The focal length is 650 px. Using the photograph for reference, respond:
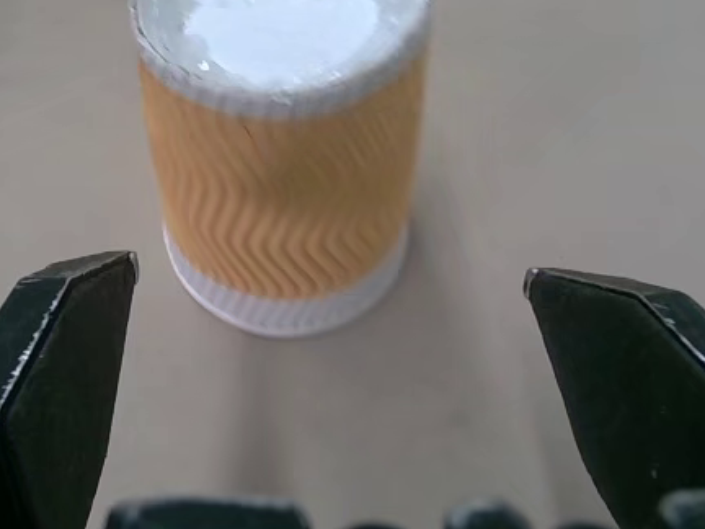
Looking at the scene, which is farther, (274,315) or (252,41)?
(274,315)

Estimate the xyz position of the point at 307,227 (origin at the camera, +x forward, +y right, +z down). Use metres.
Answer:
(0.134, -0.010, -0.008)

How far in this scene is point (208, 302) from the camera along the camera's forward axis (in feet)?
0.550

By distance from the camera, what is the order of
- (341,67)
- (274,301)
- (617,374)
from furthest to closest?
(274,301)
(341,67)
(617,374)

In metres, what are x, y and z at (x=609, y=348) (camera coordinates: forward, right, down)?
(0.085, 0.032, 0.011)

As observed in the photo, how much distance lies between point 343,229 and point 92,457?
7.7 centimetres

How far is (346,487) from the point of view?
15.6cm

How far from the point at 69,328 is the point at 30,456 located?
0.050 feet

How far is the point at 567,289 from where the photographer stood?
0.098 m

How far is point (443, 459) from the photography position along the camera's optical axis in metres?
0.161

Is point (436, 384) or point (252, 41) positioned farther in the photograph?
point (436, 384)

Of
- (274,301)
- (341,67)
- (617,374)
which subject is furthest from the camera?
(274,301)

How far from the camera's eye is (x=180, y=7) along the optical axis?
117 millimetres

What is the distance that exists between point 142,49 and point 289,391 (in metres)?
0.092

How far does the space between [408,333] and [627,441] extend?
9.6 cm

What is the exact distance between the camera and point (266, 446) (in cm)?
15.9

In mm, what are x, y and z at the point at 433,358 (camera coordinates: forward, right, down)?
(173, 21, 25)

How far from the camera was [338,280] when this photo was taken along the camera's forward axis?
153 mm

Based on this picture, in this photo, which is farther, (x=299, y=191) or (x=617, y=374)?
(x=299, y=191)

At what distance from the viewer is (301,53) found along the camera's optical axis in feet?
0.372

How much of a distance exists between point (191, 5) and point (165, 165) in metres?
0.033

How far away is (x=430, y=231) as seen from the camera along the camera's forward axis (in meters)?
0.190

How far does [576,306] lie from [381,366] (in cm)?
8.3
